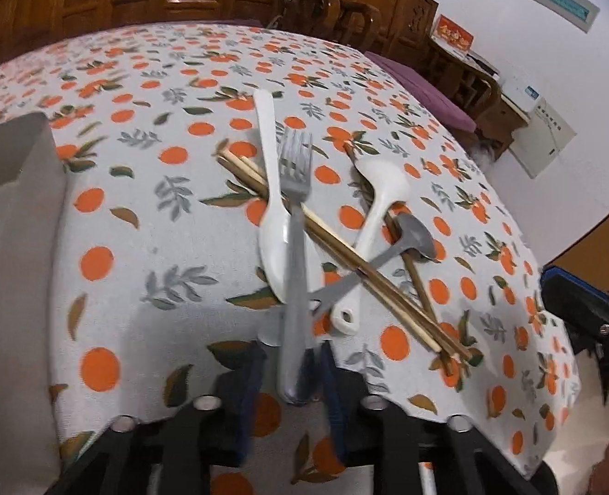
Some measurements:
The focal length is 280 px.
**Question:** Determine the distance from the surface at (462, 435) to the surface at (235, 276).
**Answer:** 12.5 cm

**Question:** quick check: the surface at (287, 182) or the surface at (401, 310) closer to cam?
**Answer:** the surface at (401, 310)

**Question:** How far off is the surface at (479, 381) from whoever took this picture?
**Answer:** 15.7 cm

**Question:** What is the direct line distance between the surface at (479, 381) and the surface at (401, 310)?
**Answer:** 8.6 cm

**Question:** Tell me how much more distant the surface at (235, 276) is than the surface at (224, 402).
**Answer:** 6.9 cm

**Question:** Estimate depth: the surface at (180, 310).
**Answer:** 12.5 cm

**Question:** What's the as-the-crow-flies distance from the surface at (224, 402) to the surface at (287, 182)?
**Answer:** 14.9 cm

